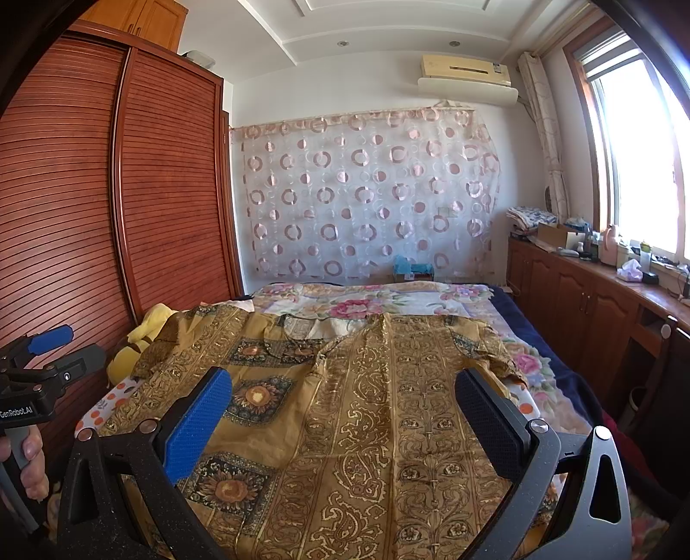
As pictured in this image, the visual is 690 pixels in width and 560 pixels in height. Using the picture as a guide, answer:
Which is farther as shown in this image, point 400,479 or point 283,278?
point 283,278

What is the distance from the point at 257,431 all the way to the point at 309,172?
2.201 meters

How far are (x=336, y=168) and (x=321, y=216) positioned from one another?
432 millimetres

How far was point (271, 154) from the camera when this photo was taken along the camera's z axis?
2070 millimetres

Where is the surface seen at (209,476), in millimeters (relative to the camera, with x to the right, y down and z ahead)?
(-114, 154, 184)

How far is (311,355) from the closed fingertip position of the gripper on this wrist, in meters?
0.250

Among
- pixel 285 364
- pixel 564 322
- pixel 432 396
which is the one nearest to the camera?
pixel 432 396

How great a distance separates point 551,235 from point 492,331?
5.301ft

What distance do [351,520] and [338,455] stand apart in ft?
0.209

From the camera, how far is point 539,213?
5.191ft

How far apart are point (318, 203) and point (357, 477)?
2.187 m

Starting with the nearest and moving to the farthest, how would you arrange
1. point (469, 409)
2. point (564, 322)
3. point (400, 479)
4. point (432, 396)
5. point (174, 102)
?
point (469, 409), point (400, 479), point (432, 396), point (174, 102), point (564, 322)

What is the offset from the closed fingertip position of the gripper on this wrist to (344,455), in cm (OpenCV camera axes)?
(0.4, 9.5, 7.9)

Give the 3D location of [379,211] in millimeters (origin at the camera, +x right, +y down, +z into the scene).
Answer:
(330, -739, 2073)

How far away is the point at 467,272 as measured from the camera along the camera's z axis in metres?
2.056

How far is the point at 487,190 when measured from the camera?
71.50 inches

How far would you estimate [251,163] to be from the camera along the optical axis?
2.121 m

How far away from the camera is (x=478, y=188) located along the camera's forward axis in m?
1.829

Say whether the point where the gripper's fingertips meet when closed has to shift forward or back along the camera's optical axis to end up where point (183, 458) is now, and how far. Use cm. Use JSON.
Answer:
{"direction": "back", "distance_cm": 6.5}

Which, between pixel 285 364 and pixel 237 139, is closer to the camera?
pixel 285 364

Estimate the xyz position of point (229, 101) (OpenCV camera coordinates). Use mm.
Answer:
(-1081, -2006, 1973)

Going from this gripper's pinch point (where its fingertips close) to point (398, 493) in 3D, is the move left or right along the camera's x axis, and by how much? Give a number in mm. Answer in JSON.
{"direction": "right", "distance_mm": 45}

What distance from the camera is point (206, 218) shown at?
4.134 feet

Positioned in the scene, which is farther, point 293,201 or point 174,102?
point 293,201

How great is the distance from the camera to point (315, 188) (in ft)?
6.886

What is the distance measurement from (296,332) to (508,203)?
86.61 inches

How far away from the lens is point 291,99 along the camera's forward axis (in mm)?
1914
